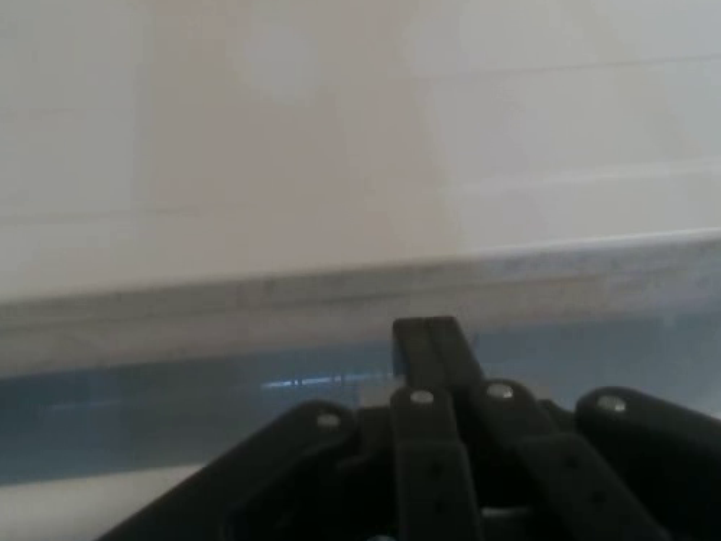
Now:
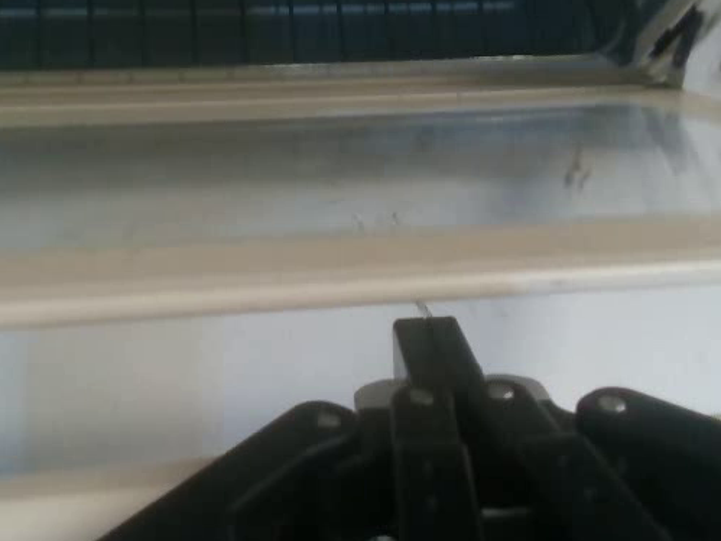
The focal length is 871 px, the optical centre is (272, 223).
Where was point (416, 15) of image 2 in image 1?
hidden
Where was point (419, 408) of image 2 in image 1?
on the gripper
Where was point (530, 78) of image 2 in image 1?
hidden
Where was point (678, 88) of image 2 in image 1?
hidden
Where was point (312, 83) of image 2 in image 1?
hidden
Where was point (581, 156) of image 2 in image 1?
hidden
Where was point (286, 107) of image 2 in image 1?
hidden
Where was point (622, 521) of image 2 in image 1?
on the gripper
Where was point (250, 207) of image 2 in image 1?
out of view
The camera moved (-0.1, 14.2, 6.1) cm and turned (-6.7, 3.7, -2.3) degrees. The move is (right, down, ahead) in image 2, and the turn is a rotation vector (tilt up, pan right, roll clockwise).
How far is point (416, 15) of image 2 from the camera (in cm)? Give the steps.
In image 1: hidden, so can't triangulate
Depth by eye ≈ 45.3 cm
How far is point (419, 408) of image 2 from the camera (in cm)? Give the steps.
In image 1: it moves with the camera, so can't triangulate
Depth by eye ≈ 13.2 cm
